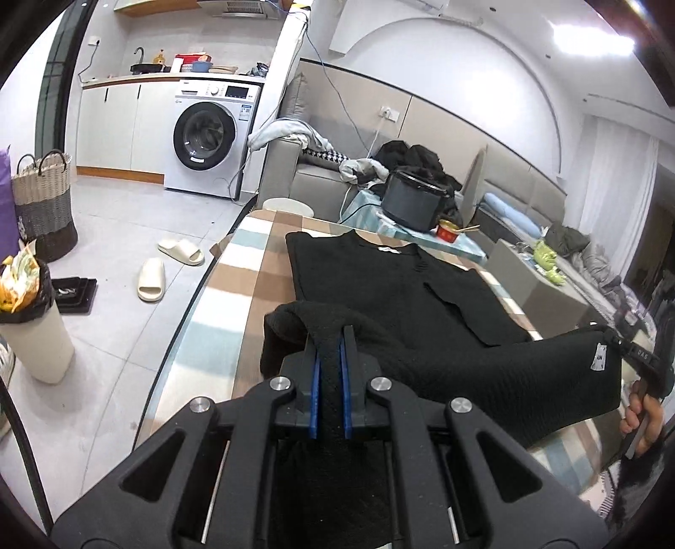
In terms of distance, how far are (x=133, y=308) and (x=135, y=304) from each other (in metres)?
0.019

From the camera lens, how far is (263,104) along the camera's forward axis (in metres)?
1.450

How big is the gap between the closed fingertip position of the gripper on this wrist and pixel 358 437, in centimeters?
7.1

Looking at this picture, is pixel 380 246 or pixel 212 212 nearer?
pixel 380 246

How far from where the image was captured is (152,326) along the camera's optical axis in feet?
2.245

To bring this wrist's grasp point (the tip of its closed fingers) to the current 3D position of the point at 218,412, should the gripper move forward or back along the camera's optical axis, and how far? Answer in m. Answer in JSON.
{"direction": "back", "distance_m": 0.066}

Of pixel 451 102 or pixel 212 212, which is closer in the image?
pixel 212 212

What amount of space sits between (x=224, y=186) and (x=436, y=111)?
198.7 cm

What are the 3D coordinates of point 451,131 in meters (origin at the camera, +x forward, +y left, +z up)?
(2.066, -1.192, 1.251)

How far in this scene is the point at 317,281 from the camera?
36.2 centimetres

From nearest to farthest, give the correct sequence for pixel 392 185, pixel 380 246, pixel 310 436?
1. pixel 310 436
2. pixel 380 246
3. pixel 392 185

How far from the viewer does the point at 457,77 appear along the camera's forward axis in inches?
69.82

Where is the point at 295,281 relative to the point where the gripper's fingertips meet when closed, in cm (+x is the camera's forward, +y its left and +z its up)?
(22.1, 4.6, 0.6)

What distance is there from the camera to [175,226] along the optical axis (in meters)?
1.250

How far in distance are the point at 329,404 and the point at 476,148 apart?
9.210ft

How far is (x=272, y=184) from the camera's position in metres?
1.495

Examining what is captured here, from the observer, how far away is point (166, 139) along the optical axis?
1.487m

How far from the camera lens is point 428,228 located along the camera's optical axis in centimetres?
104.7

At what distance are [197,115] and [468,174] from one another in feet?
8.250

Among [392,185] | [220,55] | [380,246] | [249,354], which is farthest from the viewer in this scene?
[220,55]

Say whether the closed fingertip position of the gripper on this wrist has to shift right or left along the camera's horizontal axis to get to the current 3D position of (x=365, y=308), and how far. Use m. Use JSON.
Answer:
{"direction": "right", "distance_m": 0.050}

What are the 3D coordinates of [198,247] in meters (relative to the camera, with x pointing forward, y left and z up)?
(1.149, 0.643, 0.063)

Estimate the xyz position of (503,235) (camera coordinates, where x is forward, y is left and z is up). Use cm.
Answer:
(180.4, -148.3, 21.6)

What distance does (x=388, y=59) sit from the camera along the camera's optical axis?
5.703 feet

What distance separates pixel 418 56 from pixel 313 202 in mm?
1794

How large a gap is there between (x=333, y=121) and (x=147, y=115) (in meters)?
1.566
